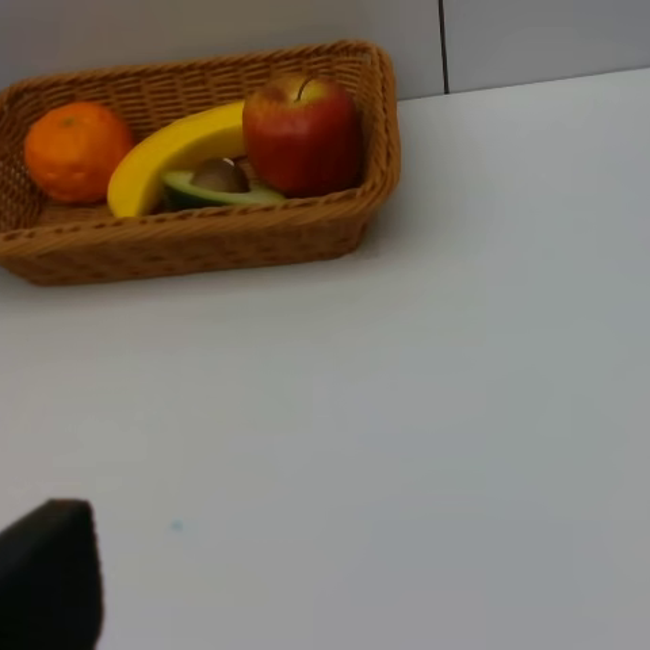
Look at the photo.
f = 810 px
On which side, left or right, of the fingers is the apple at <302, 134>?
left

What forward advance puts the fingertips level with the apple at <302, 134>?
16.6 inches

